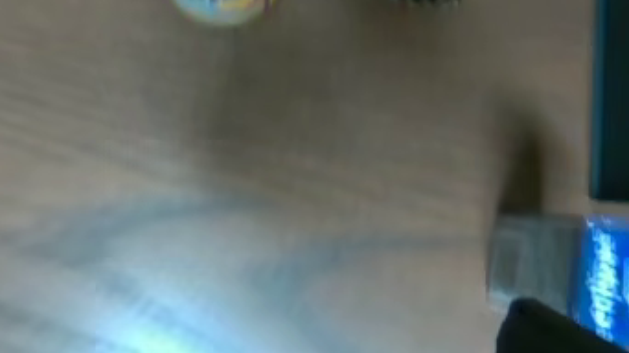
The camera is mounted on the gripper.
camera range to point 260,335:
27.1 cm
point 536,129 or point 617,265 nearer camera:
point 617,265
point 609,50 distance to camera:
27.9 cm
